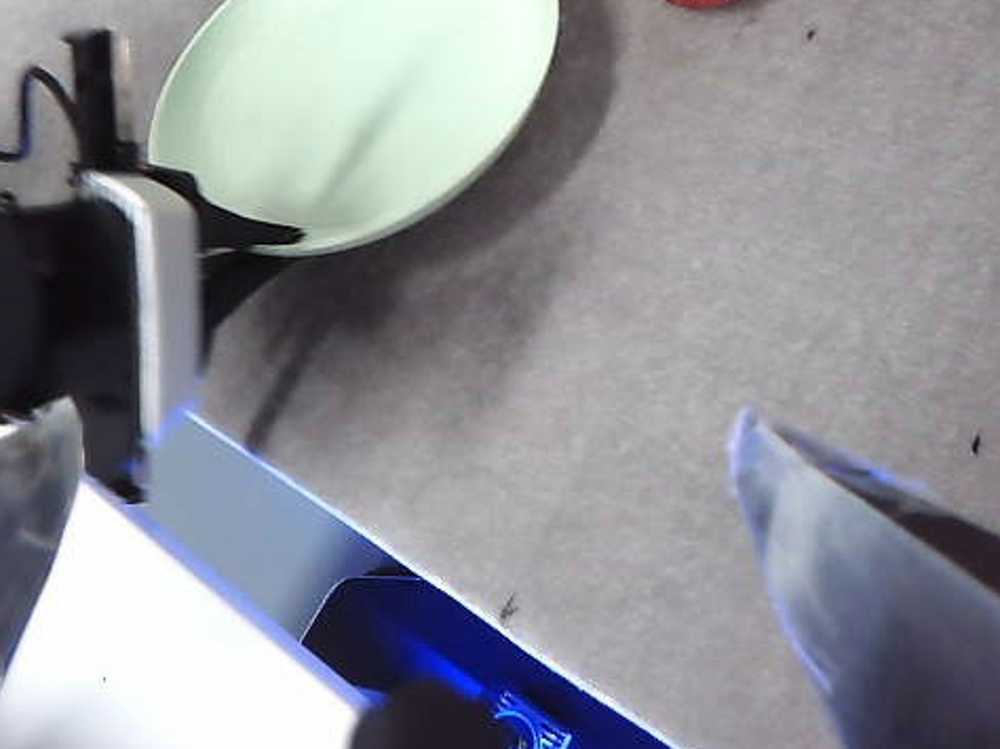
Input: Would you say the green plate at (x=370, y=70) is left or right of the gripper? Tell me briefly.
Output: Easy: left.
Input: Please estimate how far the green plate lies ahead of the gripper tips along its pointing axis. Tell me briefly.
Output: It's 335 millimeters.
